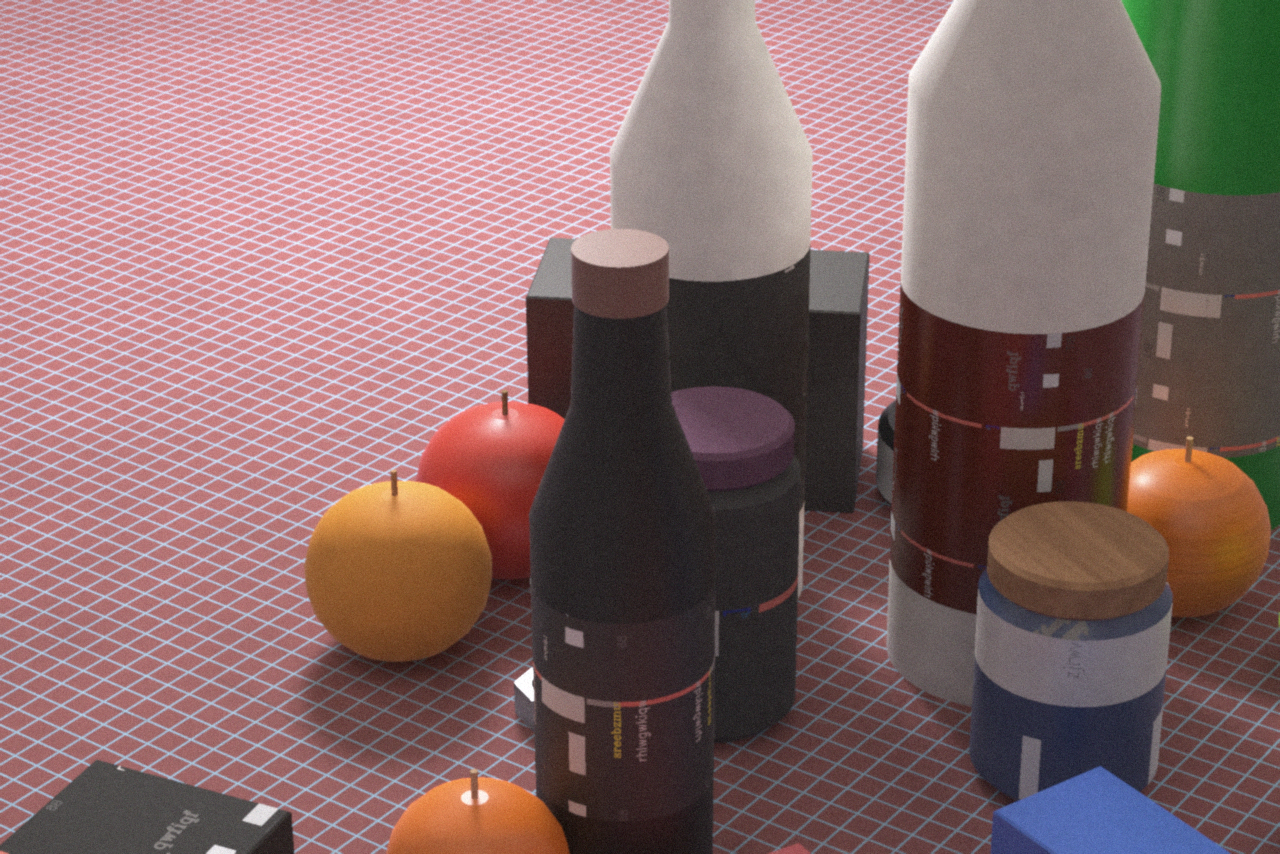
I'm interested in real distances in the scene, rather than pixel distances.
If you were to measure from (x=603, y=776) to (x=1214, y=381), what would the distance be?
35.3 centimetres

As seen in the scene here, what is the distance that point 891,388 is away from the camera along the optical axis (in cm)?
131.2

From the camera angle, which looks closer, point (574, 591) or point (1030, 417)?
point (574, 591)

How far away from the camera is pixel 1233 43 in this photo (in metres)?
1.083

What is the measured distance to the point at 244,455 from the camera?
125.5 centimetres

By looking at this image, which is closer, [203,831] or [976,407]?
[203,831]

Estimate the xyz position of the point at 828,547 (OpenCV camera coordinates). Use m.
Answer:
(0.078, 0.050, 1.179)

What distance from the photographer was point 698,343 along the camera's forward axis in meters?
1.063

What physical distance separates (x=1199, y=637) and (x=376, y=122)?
680 mm

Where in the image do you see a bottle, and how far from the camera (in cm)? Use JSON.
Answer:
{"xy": [623, 578], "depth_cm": 89.2}

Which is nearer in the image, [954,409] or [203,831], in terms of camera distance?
[203,831]

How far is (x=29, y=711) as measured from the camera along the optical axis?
3.508 ft

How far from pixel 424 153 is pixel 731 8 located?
0.572 m

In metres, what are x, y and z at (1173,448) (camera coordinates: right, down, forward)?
(0.218, 0.009, 1.163)

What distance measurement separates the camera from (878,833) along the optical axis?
99.6 cm

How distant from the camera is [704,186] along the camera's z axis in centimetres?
103.5

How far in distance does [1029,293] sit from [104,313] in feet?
1.851

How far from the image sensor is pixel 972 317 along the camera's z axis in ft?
3.282
